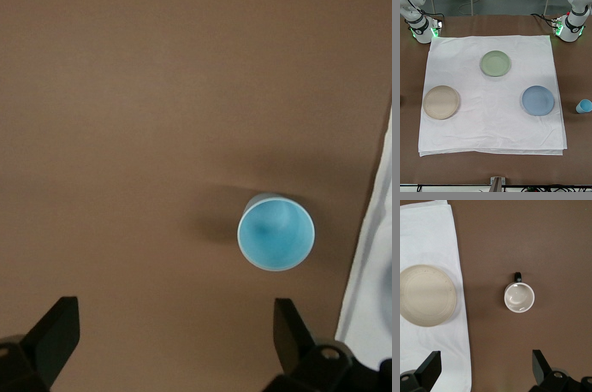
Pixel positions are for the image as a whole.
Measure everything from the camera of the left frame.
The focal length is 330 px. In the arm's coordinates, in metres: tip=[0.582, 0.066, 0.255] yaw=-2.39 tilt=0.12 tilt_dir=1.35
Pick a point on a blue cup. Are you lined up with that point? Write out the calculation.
Blue cup: pixel (276, 233)
Going straight down, the gripper lands at: (208, 210)
Offset right in the picture ≈ 0.084 m
Offset up in the picture ≈ -0.029 m
Picture right, in the arm's axes = (cos(yaw), sin(yaw)) = (cos(-2.39), sin(-2.39)) = (-0.731, -0.683)
Picture up, in the arm's axes = (-sin(yaw), cos(yaw)) = (0.683, -0.731)
Move = offset right × picture right + offset up × picture up = 0.084 × (-0.731, -0.683) + (-0.029) × (0.683, -0.731) = (-0.081, -0.036) m
New position = tip + move = (0.582, 0.066) + (-0.081, -0.036) = (0.501, 0.030) m
Distance to move = √((-0.081)² + (-0.036)²) = 0.089 m
Lined up (within 0.02 m)? 0.089 ≥ 0.02, so no
